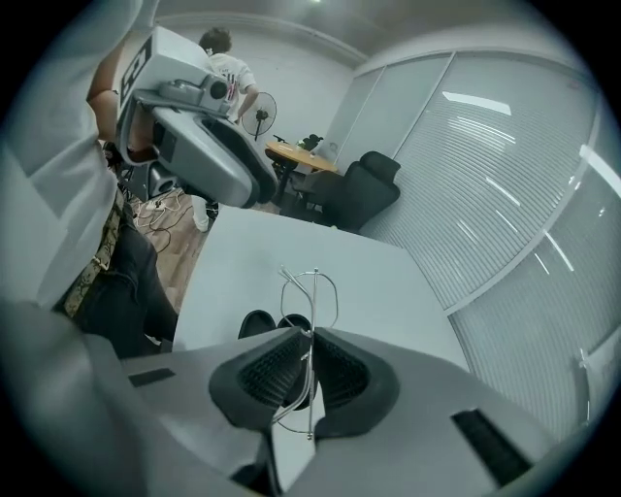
Tell me the distance from the viewpoint to the surface at (425, 318).
[1] 0.726 m [2] 1.173 m [3] 0.449 m
Answer: [3] 0.449 m
How far back from the lens is the surface at (418, 158)?
[1] 2.056 m [2] 0.754 m [3] 1.245 m [4] 0.456 m
Answer: [2] 0.754 m
Of the surface at (374, 138) and the surface at (205, 271), is the latter farther from the camera?
[1] No [2] Yes
Answer: [1] No
What's the distance from my viewpoint to the surface at (287, 193)?
[1] 2.196 m [2] 1.309 m
Answer: [1] 2.196 m
Give me the range from the camera to the surface at (345, 179).
[1] 0.539 m [2] 1.139 m
Answer: [2] 1.139 m
distance from camera to the surface at (362, 151)?
[1] 1.305 m [2] 4.772 m [3] 2.496 m
Answer: [1] 1.305 m
What is the Euclidean distance between the surface at (425, 318) and the surface at (374, 138)?
[1] 2.677 m [2] 0.877 m [3] 1.532 m
Answer: [3] 1.532 m
